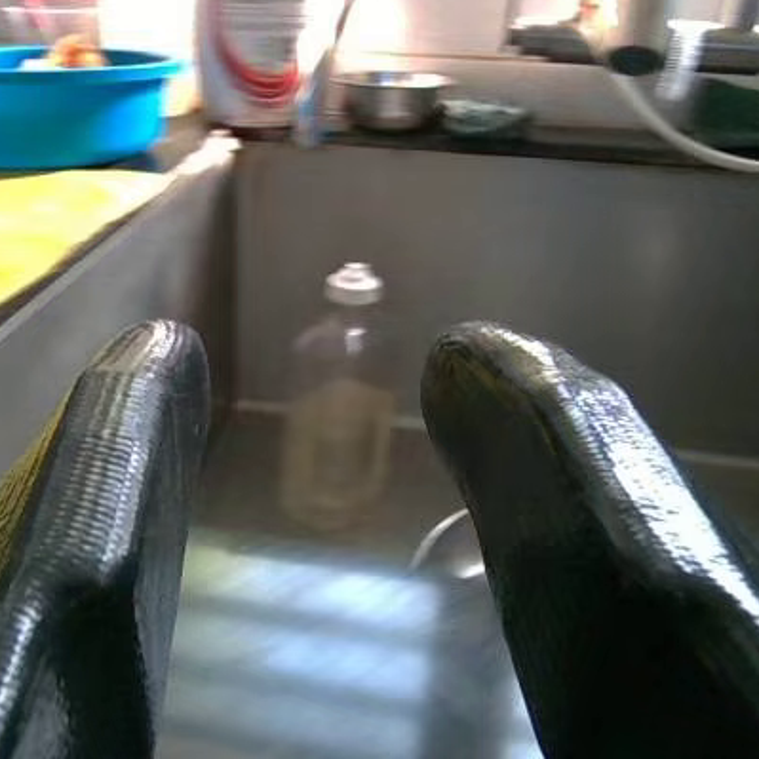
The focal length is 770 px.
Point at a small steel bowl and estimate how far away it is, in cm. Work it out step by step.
Position in the image: (385, 101)
Opposite edges: (345, 100), (436, 100)
Apparent size = 436 - 345 = 91 px
Real size ≈ 6.3 cm
Depth = focal length × real size / apparent size = 770 × 6.3 / 91 = 53.3 cm
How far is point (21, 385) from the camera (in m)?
0.273
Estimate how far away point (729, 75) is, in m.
0.528
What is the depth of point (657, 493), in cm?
6.0
